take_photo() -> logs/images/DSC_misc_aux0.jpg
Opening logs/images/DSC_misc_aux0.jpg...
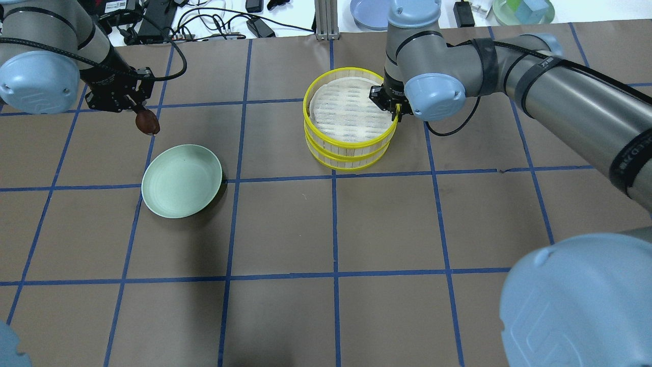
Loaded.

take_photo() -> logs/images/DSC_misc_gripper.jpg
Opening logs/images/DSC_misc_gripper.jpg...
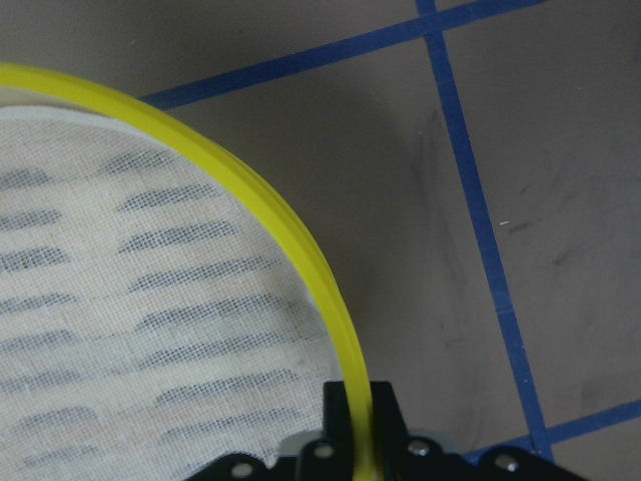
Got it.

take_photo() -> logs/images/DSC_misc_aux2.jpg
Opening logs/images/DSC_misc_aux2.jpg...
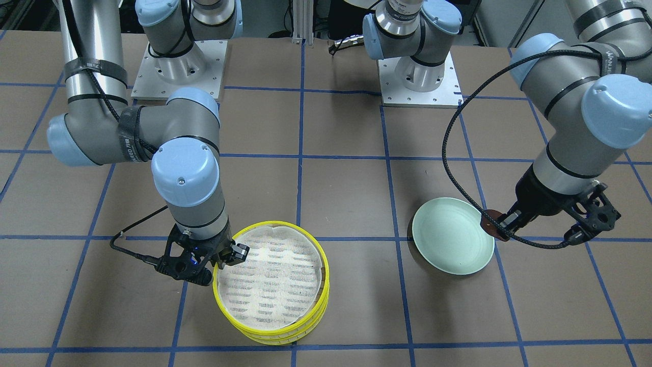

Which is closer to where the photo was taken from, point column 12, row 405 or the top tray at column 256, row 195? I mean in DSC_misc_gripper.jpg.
The top tray at column 256, row 195
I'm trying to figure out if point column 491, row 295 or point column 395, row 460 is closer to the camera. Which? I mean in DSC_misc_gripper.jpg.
Point column 395, row 460
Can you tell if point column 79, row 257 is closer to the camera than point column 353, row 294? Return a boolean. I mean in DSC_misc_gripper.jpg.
True
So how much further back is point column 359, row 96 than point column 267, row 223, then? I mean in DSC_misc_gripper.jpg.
Around 4.3 in
